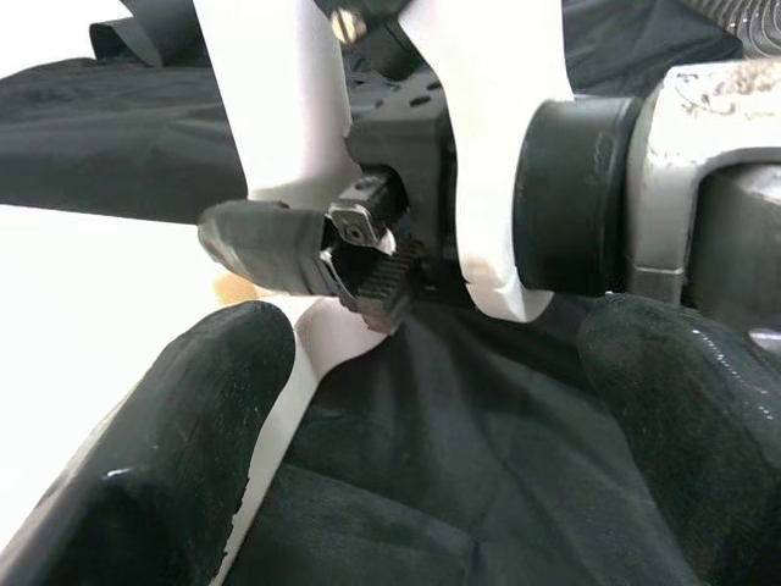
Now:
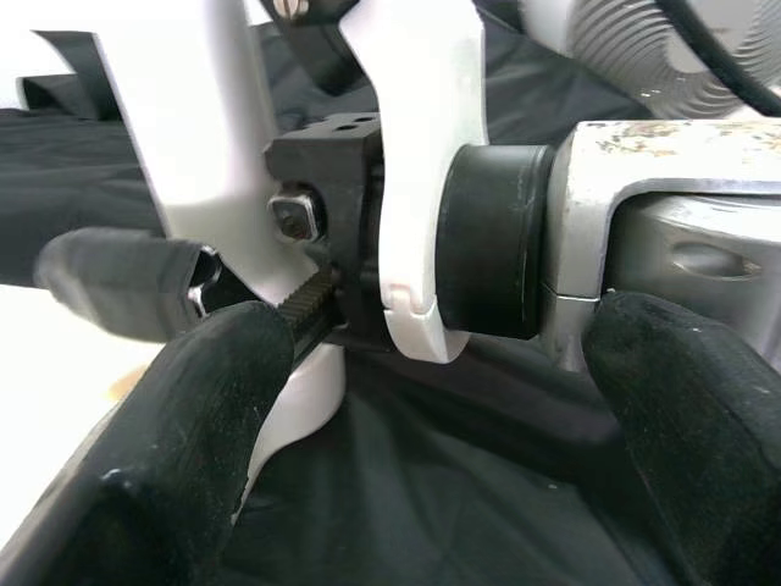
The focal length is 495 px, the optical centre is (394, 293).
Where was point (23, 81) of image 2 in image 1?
[92, 28]
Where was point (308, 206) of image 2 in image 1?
moved
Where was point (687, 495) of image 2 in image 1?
on the gripper
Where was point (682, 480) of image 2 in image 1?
on the gripper
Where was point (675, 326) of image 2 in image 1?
on the gripper
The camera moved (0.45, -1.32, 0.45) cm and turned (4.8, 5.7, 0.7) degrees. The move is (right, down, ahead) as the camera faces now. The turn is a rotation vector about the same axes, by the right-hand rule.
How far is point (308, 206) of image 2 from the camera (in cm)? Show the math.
Same point in image 1: it moved, so can't triangulate
Estimated depth ≈ 10.8 cm
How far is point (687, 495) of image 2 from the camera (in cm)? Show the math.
Same point in image 1: it moves with the camera, so can't triangulate
Estimated depth ≈ 6.9 cm
